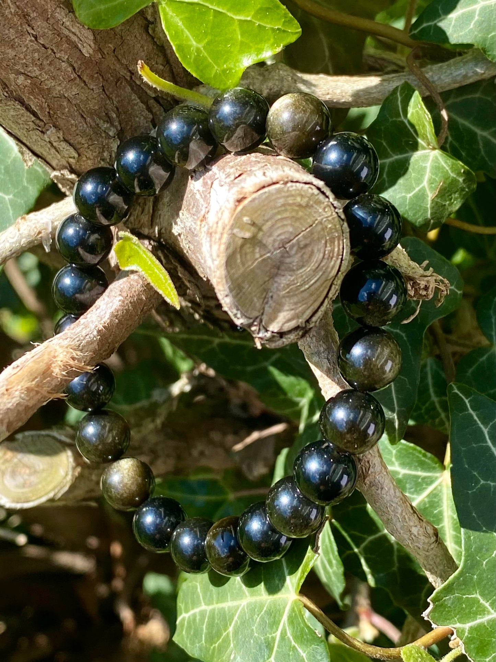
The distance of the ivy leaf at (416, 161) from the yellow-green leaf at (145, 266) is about 43mm.
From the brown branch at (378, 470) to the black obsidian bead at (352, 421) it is 9mm.
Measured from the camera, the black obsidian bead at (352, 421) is 116mm away.
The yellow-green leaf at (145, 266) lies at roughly 117mm from the camera.
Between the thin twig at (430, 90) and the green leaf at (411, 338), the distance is 36mm.
